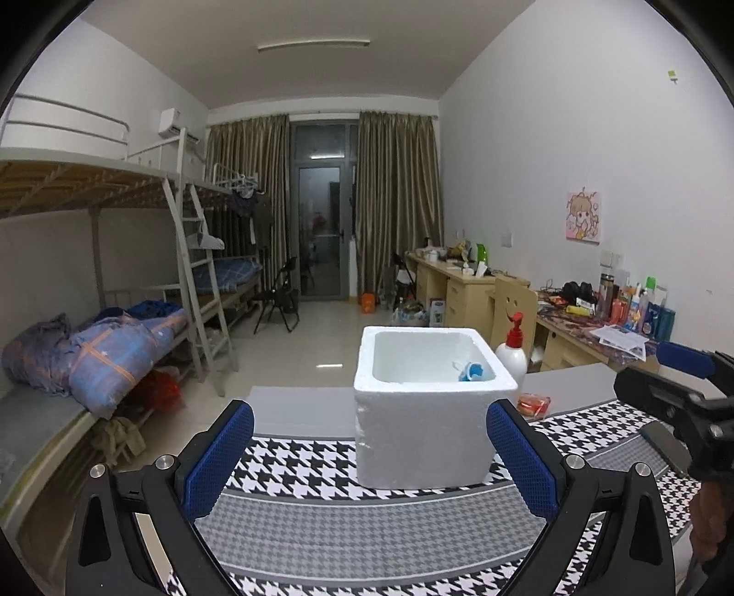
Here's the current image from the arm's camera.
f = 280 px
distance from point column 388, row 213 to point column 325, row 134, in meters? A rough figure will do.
~1.5 m
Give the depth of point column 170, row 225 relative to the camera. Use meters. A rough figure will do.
~2.6 m
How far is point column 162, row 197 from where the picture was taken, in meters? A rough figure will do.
~1.8 m
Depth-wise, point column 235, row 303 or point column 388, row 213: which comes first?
point column 235, row 303
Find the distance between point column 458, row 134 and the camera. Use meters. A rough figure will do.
~2.8 m
